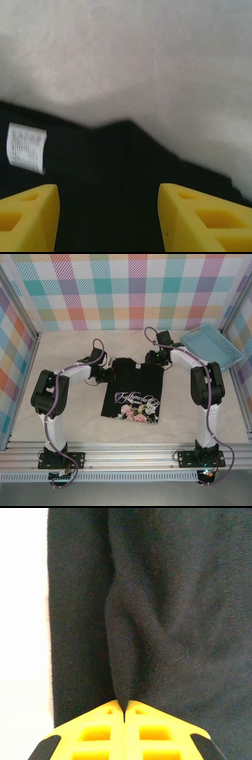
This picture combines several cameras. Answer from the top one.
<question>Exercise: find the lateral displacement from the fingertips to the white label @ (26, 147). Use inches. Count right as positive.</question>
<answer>-2.1</answer>
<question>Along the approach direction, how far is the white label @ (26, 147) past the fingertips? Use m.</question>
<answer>0.062</answer>
